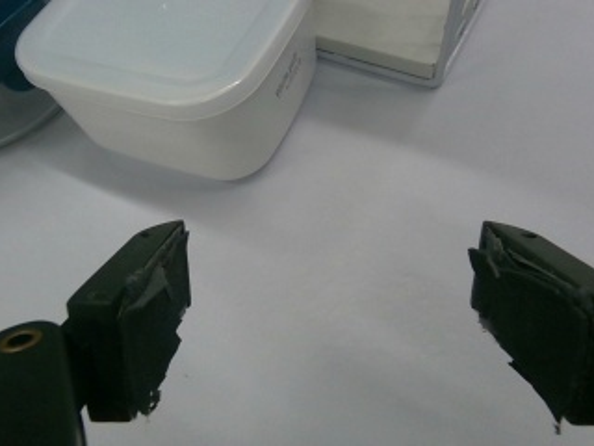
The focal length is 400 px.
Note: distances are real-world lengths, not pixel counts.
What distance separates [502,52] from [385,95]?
2.85 inches

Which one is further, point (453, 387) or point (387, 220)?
point (387, 220)

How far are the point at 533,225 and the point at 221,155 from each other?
14.4 centimetres

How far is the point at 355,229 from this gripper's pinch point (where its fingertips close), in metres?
0.080

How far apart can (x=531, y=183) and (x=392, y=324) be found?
96 mm

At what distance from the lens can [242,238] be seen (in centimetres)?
19.6

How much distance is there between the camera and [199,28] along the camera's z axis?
0.570 feet

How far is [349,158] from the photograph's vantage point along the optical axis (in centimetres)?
20.9

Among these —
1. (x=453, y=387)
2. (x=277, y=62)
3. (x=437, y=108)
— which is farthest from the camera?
(x=437, y=108)

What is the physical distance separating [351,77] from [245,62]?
94mm

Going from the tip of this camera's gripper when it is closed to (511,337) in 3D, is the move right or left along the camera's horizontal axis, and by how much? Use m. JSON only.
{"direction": "right", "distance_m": 0.035}

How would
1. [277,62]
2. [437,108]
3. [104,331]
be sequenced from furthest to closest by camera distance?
[437,108] > [277,62] > [104,331]

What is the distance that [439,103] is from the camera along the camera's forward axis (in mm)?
218

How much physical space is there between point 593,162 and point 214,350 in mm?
195

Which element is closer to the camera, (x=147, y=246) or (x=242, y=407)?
(x=147, y=246)

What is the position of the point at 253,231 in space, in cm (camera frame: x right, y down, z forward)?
(-2.1, 0.4, 19.7)

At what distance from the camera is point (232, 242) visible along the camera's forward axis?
0.640 feet

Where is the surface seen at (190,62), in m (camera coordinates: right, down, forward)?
(-0.044, -0.066, 0.164)

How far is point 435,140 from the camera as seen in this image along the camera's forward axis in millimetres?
207

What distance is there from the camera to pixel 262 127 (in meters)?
0.188

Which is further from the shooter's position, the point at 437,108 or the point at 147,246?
the point at 437,108

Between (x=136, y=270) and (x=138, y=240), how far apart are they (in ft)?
0.046

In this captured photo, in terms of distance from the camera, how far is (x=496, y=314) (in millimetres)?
87

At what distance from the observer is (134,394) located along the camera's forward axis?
0.068 metres

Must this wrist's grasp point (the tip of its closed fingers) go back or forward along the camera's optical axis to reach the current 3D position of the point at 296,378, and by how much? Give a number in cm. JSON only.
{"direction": "forward", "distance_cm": 5.1}

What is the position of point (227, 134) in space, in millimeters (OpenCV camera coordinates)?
(-30, -38, 175)

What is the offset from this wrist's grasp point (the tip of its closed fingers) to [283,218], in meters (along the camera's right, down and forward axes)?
(-0.015, -0.009, 0.085)
